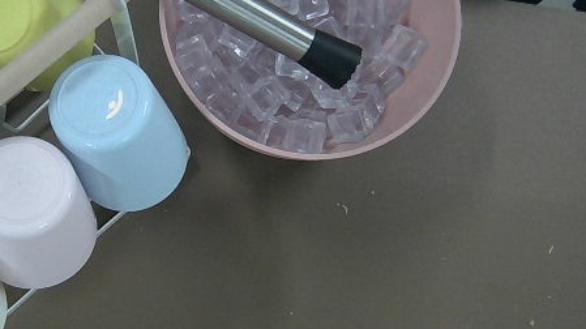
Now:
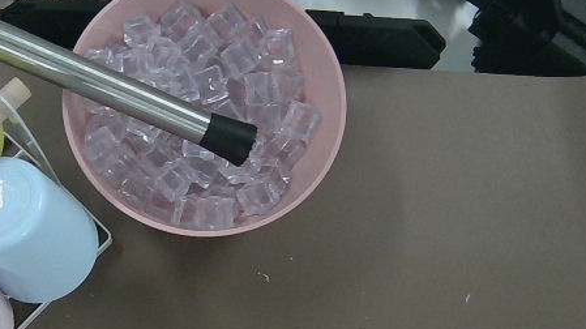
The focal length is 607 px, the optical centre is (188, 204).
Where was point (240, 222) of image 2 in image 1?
[330, 149]
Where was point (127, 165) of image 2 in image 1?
[216, 78]
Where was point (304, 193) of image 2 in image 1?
[407, 122]
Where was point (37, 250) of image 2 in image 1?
[137, 155]
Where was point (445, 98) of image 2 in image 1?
[551, 37]
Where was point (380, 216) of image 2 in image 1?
[468, 155]
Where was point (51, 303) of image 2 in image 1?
[127, 213]
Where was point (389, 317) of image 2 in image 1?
[466, 260]
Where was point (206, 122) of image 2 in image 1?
[310, 38]
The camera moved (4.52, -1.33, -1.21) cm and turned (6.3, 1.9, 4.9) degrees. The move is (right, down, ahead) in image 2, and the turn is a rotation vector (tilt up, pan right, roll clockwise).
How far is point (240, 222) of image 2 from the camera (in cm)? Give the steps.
Match in image 1: (330, 149)
Lens distortion: small
Corrected for the turn = (330, 149) rotated by (-6.3, -1.9, -4.9) degrees = (306, 205)
Disparity in x = 306 - 240 = 66 px
Pixels from centre = 306 - 188 = 118 px
Depth = (focal length × move right - pixels from centre × move ahead) / disparity = (607 × 4.52 - 118 × (-1.21)) / 66 = (2743.64 - (-142.78)) / 66 = 2886.42 / 66 = 43.7 cm
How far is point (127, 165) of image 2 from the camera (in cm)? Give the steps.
Match in image 1: (216, 78)
Lens distortion: small
Corrected for the turn = (216, 78) rotated by (-6.3, -1.9, -4.9) degrees = (188, 145)
Disparity in x = 188 - 127 = 61 px
Pixels from centre = 188 - 188 = 0 px
Depth = (focal length × move right - pixels from centre × move ahead) / disparity = (607 × 4.52 - 0 × (-1.21)) / 61 = (2743.64 - 0) / 61 = 2743.64 / 61 = 45.0 cm
